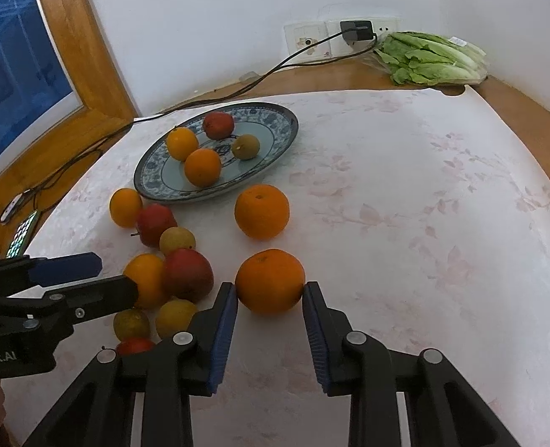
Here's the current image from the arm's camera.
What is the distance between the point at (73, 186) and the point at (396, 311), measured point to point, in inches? 18.4
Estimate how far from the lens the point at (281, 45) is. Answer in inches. 16.6
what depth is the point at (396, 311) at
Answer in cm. 12.0
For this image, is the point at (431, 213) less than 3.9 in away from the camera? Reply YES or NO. NO
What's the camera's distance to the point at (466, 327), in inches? 3.9
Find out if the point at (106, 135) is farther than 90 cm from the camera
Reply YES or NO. NO
